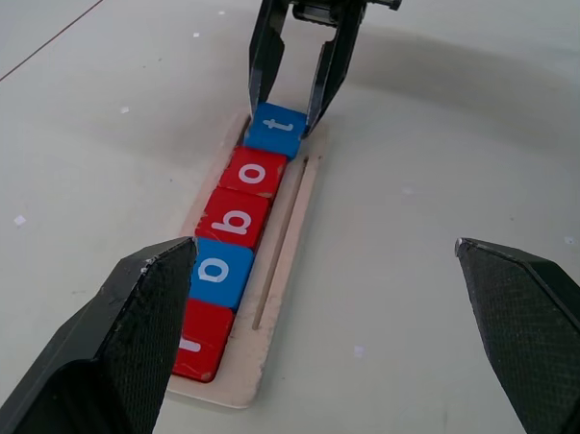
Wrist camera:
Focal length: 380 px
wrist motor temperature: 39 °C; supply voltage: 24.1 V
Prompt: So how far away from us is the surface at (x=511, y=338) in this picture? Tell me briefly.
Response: Depth: 0.077 metres.

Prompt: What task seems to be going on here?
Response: Lettered blocks seem to be getting placed in a row on a wooden tray to spell a word.

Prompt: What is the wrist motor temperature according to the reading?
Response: 39 °C

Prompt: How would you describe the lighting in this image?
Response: Soft and fairly even, with faint shadows

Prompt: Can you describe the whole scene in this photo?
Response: A narrow light-wood tray lies on a pale, plain surface and holds a row of red and blue blocks marked with white letters. A black gripper at the top is around the blue block at the far end. Two more dark gripper fingers show at the left and right edges of the view.

